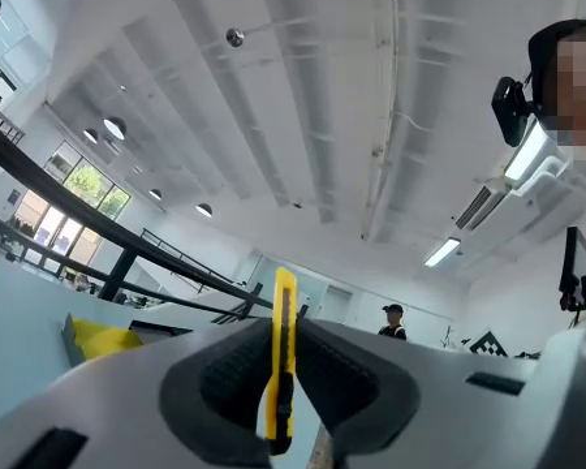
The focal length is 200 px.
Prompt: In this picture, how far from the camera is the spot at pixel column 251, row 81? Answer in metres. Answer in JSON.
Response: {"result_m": 2.65}

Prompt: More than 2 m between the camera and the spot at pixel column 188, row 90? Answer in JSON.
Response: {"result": true}

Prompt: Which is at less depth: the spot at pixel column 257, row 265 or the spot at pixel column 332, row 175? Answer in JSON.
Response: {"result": "spot at pixel column 332, row 175"}

